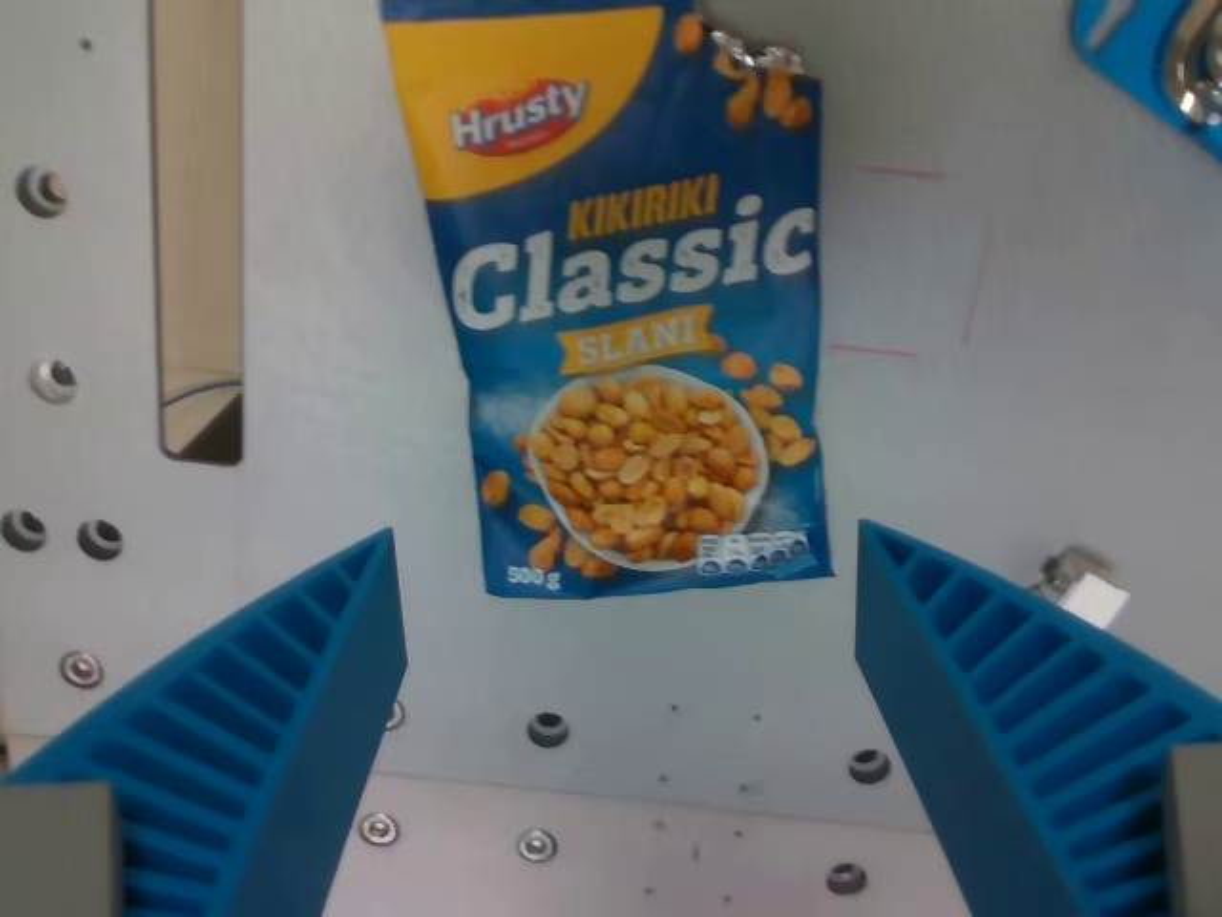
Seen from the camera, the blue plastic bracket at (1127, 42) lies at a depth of three hundred ninety-one millimetres.
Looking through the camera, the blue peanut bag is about three hundred seventy-nine millimetres away.
